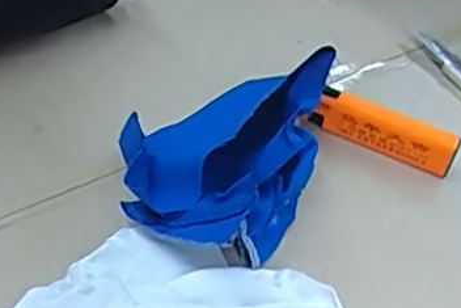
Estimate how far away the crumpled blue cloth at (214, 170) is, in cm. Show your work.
Opposite edges: (126, 215), (335, 50)
Actual size ≈ 12.8 cm
Apparent size = √((335 − 126)² + (215 − 50)²) = 266 px
Focal length ≈ 740 px
Depth = focal length × actual size / apparent size = 740 × 12.8 / 266 = 35.6 cm
